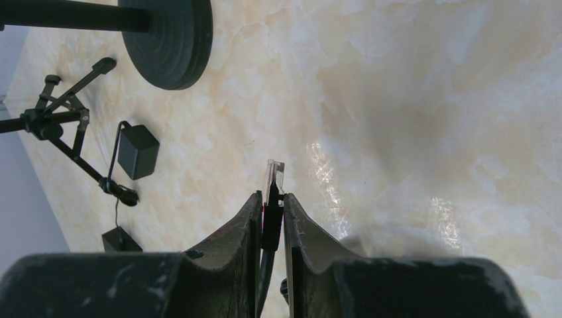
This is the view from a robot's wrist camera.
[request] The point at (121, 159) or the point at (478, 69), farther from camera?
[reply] The point at (121, 159)
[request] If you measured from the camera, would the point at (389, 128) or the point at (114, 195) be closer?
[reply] The point at (389, 128)
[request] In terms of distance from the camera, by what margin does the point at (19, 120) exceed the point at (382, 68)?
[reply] 17.0 centimeters
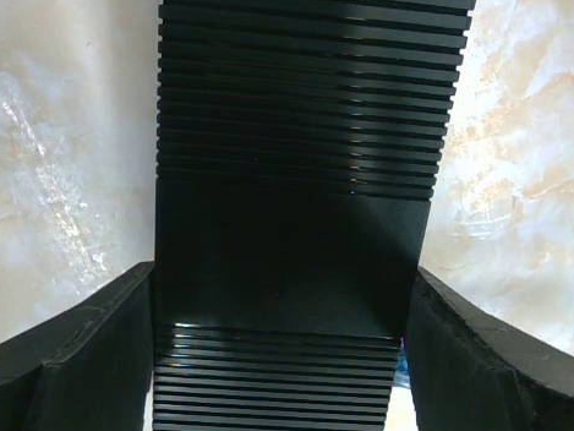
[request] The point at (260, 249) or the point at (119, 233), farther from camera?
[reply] The point at (119, 233)
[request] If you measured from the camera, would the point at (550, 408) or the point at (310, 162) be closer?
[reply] The point at (550, 408)
